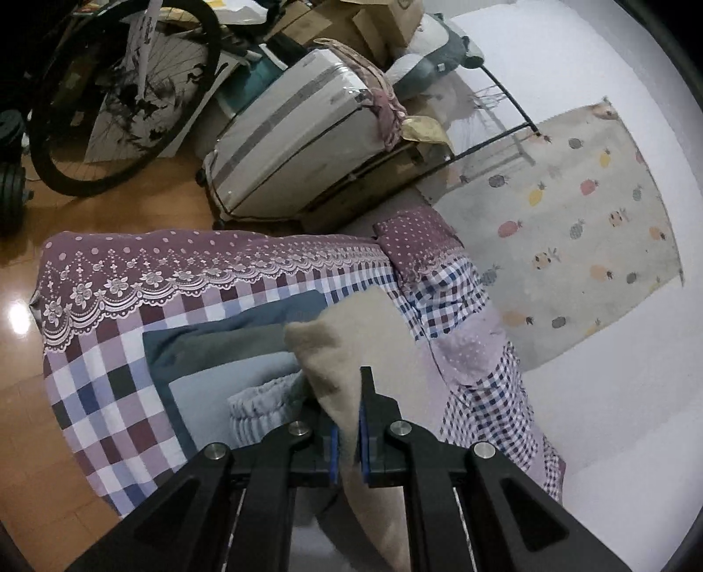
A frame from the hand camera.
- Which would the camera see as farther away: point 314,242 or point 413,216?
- point 413,216
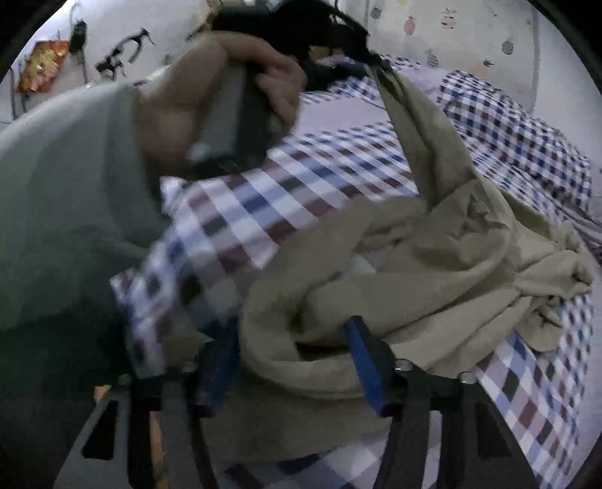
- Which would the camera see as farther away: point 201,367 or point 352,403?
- point 352,403
